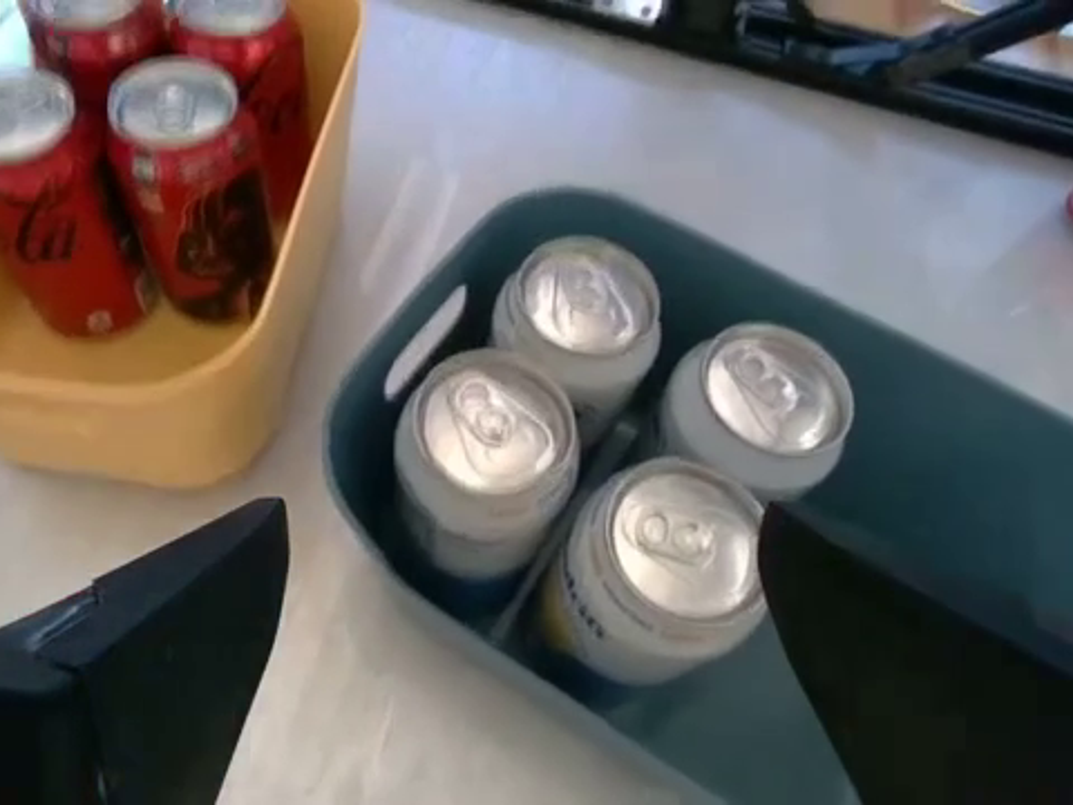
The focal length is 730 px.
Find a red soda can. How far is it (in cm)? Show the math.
Pixel: (95, 34)
Edges: (34, 54), (157, 54)
Size in pixels = 157 - 34 = 123 px
Actual size: about 6.1 cm
Distance from the camera = focal length * actual size / size in pixels = 730 * 6.1 / 123 = 36.2 cm
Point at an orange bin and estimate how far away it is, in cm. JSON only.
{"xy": [148, 405], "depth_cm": 25.1}
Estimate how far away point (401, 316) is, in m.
0.27
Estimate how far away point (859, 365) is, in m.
0.29
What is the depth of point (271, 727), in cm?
30.5
